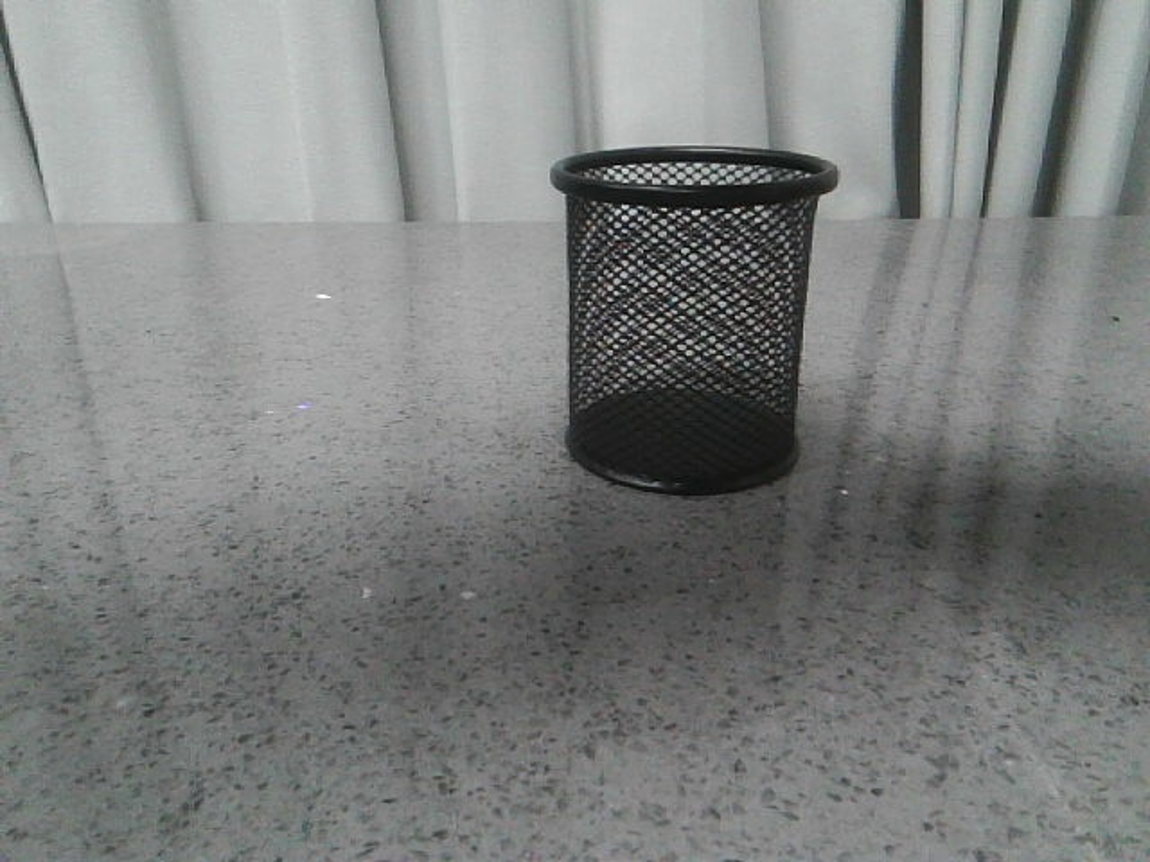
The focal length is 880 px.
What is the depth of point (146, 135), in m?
0.644
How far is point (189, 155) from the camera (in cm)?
68.4
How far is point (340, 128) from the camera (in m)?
0.642
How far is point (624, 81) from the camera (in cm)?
64.4
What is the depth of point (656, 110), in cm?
64.4
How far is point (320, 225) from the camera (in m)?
0.674
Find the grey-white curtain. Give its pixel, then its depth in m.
(150, 110), 0.640 m
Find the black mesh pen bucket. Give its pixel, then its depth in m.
(690, 277), 0.253 m
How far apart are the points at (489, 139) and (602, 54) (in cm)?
10.5
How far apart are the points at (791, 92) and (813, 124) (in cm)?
3.0
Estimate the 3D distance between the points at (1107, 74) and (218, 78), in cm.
66.4
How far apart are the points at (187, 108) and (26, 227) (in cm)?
15.1
